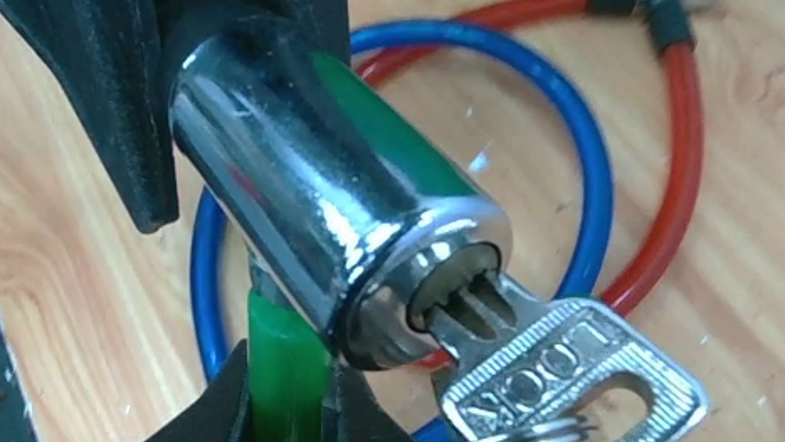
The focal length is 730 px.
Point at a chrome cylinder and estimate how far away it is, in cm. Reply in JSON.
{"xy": [357, 207], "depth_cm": 6.8}
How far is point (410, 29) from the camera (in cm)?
34.7
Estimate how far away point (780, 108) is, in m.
0.326
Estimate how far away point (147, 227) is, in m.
0.107
